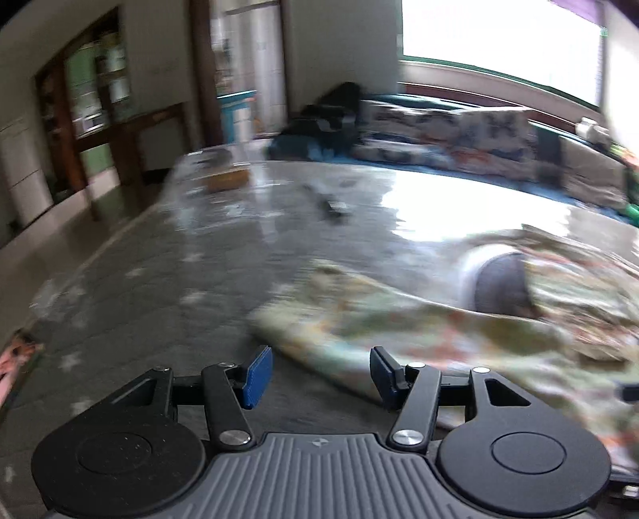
Where along the depth axis is the point at column 386, row 214, counting from the camera? Answer in a sentence.
=> I'd say 37.5 cm.
Please tell me the depth of the point at column 326, row 482 as seen from the camera. Tell me briefly.
=> Approximately 4.8 cm.
How far is the point at column 298, row 388 from me, looking through this camera? Tell me briefly.
=> Looks like 19.1 cm.
Which is more close to camera, the point at column 420, row 103 or the point at column 285, row 277? Answer in a sentence.
=> That's the point at column 285, row 277.
which is deeper the point at column 321, row 365 or the point at column 240, row 425
Answer in a sentence.
=> The point at column 321, row 365 sits farther back.
What's the spatial distance between the point at column 240, row 425 and the point at column 321, row 365? Answer in a sentence.
=> They're about 14.0 cm apart.
